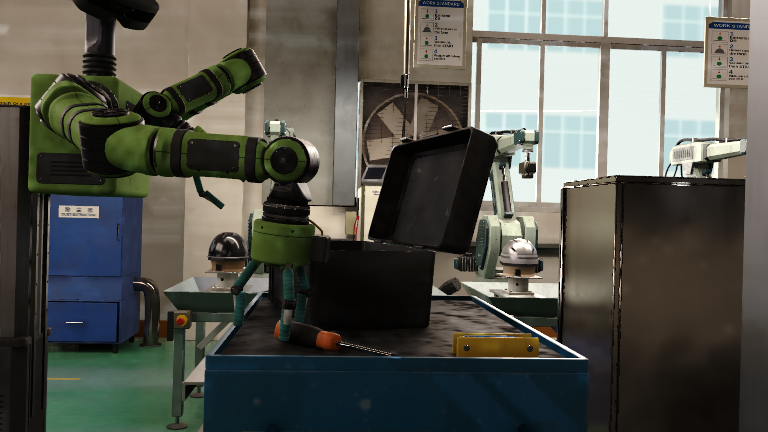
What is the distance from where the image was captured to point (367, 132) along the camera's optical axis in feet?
21.65

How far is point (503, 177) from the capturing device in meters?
5.20

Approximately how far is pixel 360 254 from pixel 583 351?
1404 mm

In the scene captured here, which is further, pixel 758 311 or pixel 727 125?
pixel 727 125

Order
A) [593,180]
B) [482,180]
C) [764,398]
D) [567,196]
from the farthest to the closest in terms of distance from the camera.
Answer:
[567,196], [593,180], [482,180], [764,398]

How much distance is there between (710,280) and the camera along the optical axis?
6.842ft

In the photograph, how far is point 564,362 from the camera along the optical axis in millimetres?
873

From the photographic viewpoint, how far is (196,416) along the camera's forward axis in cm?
398.0

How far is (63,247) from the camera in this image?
218.63 inches

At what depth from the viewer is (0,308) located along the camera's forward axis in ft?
4.67

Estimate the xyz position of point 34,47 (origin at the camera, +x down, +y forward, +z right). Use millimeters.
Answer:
(-1473, 6312, -3056)

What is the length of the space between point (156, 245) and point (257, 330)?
18.444 ft

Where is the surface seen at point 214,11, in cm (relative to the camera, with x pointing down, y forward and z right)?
(-177.8, 627.7, -147.4)

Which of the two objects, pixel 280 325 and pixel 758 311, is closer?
pixel 758 311

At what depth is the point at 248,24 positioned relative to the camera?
639.2 centimetres

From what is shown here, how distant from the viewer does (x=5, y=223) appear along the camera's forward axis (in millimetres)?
1424

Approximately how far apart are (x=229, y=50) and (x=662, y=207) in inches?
194.43

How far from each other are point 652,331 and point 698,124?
598.19 inches

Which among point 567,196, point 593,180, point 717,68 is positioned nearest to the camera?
point 593,180

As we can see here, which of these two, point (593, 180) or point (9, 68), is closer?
point (593, 180)

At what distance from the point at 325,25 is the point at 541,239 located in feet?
9.11

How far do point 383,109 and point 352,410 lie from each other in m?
5.68

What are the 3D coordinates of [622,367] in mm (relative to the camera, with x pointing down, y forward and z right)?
(433, 2065, 682)
